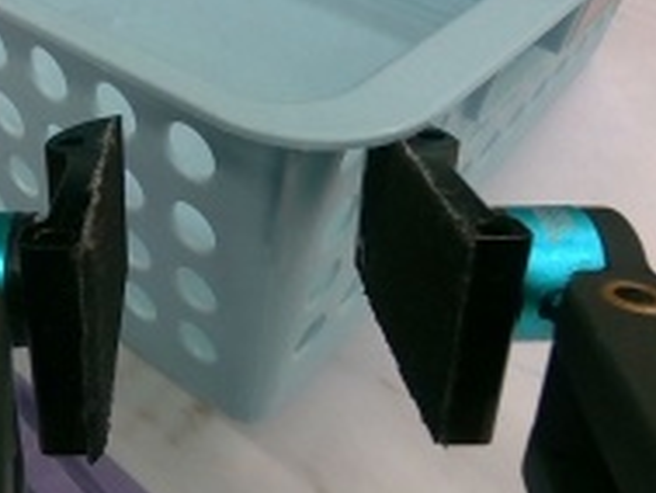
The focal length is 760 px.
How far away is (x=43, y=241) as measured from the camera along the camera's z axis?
73 mm

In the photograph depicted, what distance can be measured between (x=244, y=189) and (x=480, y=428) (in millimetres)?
41

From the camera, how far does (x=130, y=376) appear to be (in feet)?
0.595

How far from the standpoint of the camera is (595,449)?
75 millimetres

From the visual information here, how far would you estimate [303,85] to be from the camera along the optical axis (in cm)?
24.2

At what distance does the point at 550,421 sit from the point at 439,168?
0.100 ft

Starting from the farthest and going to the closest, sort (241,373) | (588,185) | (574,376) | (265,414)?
(588,185)
(265,414)
(241,373)
(574,376)

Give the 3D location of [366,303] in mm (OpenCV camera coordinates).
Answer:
(9, 14, 195)

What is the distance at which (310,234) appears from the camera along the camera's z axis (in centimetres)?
11.0

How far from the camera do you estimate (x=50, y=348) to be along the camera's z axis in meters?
0.076

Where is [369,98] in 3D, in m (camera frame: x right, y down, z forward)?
(0.005, -0.019, 0.099)

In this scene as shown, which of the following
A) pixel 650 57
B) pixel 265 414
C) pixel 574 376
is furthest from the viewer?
pixel 650 57

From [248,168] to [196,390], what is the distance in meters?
0.090

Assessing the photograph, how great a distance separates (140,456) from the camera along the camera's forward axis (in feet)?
0.557

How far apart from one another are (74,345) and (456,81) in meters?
0.061

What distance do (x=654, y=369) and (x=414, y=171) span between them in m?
0.034

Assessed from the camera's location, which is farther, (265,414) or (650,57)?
(650,57)

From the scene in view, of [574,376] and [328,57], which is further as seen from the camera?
[328,57]

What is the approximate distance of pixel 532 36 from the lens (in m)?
0.115

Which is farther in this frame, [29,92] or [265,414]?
[265,414]

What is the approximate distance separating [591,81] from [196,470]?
0.184 meters

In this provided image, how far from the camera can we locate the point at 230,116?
0.300 feet

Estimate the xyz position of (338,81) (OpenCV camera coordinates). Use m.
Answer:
(0.002, -0.053, 0.245)
